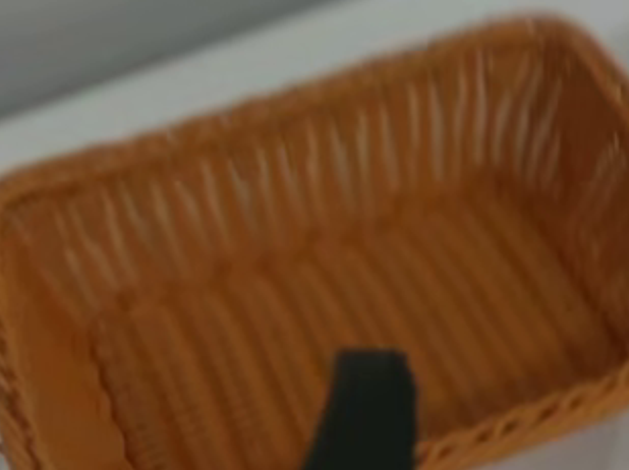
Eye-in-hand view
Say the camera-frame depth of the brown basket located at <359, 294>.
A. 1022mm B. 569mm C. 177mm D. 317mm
B
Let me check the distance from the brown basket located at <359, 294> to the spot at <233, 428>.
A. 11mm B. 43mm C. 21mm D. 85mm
D
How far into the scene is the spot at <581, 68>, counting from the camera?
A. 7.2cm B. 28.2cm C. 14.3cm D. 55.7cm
D
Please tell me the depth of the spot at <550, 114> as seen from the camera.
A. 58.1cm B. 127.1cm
A
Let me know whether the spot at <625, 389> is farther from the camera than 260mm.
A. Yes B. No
A
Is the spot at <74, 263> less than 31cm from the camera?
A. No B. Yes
A
